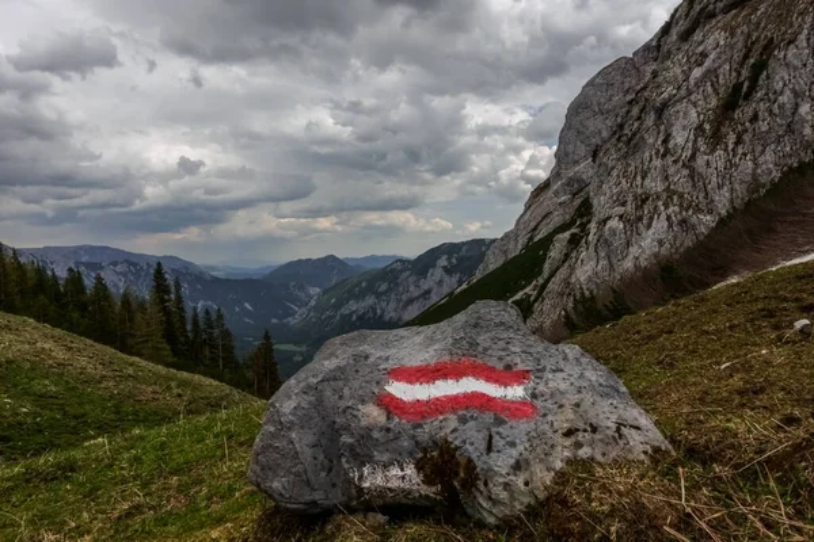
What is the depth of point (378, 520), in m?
6.607
